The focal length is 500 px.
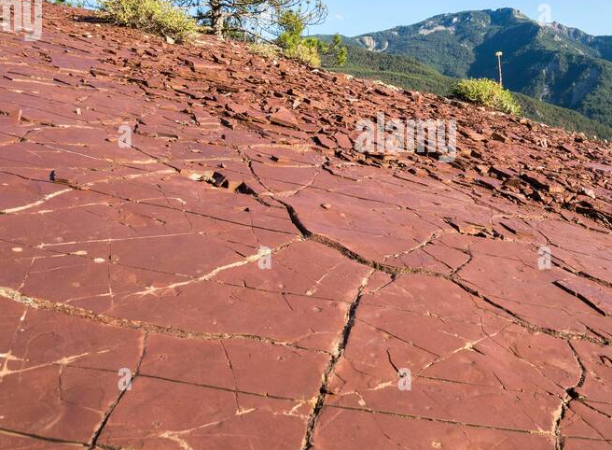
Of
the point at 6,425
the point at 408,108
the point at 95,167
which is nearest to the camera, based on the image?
the point at 6,425

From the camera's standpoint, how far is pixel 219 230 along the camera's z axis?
3.75 metres

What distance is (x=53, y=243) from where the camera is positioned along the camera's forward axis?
3.26 meters

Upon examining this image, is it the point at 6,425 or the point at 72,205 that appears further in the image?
the point at 72,205

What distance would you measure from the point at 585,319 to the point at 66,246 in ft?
10.9

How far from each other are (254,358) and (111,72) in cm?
666

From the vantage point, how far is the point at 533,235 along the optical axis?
464cm

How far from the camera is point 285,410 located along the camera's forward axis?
2.20 meters

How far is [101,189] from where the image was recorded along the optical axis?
4096 millimetres

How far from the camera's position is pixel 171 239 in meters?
3.52

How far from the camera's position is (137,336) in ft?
8.40

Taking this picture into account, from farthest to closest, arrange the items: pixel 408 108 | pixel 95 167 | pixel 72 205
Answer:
pixel 408 108
pixel 95 167
pixel 72 205

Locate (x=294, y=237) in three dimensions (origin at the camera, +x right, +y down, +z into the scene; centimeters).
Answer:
(-5, 8, 382)

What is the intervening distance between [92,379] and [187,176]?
2629mm

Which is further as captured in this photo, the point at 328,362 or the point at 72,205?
the point at 72,205

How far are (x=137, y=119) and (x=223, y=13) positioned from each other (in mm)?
11515

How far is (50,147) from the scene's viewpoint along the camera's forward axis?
15.7 feet

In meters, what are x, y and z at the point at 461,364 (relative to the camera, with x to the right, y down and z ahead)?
(0.84, 0.74, 2.60)

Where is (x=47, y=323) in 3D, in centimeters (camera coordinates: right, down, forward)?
(-113, 43, 258)

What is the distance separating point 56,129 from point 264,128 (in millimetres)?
2265

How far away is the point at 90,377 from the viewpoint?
2278 millimetres

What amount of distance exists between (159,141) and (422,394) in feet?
13.3
